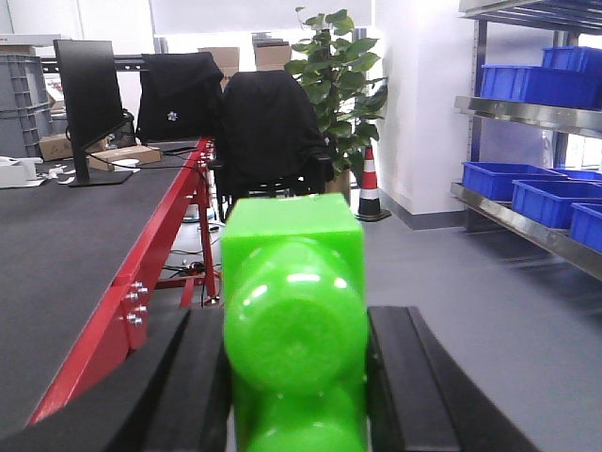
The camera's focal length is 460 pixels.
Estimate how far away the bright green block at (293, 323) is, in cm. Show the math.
Real size ≈ 2.9 cm
Endpoints: (224, 325), (368, 322)
Size in the image = √((368 - 224)² + (325 - 322)²) = 144 px
Depth = focal length · real size / size in the image = 460 · 2.9 / 144 = 9.3 cm
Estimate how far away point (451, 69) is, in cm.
281.6
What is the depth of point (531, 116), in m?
2.185
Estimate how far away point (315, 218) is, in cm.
11.1
